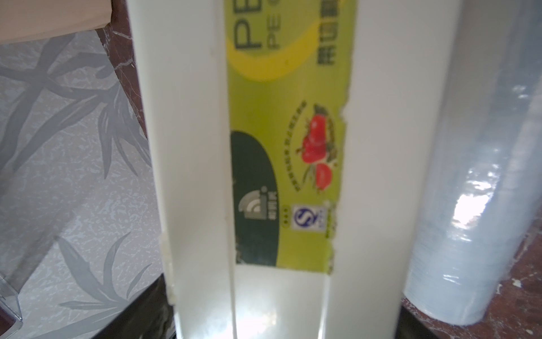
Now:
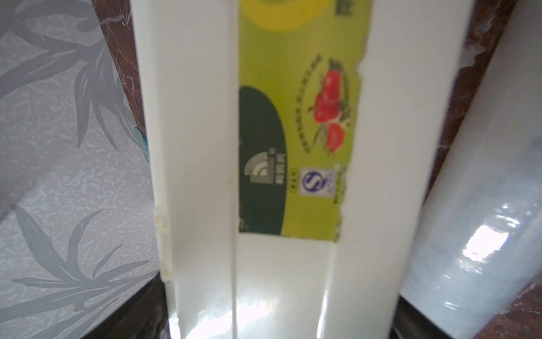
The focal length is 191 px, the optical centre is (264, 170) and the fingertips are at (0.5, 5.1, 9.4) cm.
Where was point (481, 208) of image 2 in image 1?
[458, 178]
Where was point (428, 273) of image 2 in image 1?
[422, 248]
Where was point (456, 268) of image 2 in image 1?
[445, 239]
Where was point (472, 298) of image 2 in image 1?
[467, 267]
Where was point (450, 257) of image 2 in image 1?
[437, 229]
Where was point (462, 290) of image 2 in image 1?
[455, 260]
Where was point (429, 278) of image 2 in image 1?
[425, 254]
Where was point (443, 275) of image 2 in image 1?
[435, 247]
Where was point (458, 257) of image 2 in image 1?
[444, 228]
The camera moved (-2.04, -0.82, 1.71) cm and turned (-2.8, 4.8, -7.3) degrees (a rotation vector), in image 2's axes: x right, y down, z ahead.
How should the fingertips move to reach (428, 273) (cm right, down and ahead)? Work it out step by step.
Match in image 1: (422, 248)
Lens distortion: small
With the camera's turn undone = (422, 248) rotated by (2.8, -4.8, 7.3) degrees = (385, 250)
Parallax in x = 385 - 428 = -43 px
Pixels from centre = 385 - 264 = 121 px
Depth = (focal length × move right - pixels from centre × move ahead) / parallax = (191 × (-2.04) - 121 × 1.71) / (-43) = (-389.64 - 206.91) / (-43) = -596.55 / (-43) = 13.9 cm
Right of the camera ≈ 12.0 cm
Down from the camera ≈ 7.0 cm
From the fingertips = (right, down, depth) - fingertips = (12.0, 7.0, 13.9) - (0.5, 5.1, 9.4) = (11.5, 1.9, 4.5) cm
Is that point where the fingertips would close? no
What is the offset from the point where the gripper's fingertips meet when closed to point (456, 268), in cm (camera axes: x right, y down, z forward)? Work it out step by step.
Match in image 1: (445, 239)
Lens distortion: small
With the camera's turn undone = (445, 239) rotated by (2.8, -4.8, 7.3) degrees = (406, 244)
Parallax in x = 406 - 456 = -50 px
Pixels from centre = 406 - 264 = 142 px
Depth = (focal length × move right - pixels from centre × move ahead) / parallax = (191 × (-2.04) - 142 × 1.71) / (-50) = (-389.64 - 242.82) / (-50) = -632.46 / (-50) = 12.6 cm
Right of the camera ≈ 12.8 cm
Down from the camera ≈ 6.1 cm
From the fingertips = (right, down, depth) - fingertips = (12.8, 6.1, 12.6) - (0.5, 5.1, 9.4) = (12.3, 1.0, 3.2) cm
Is that point where the fingertips would close? no
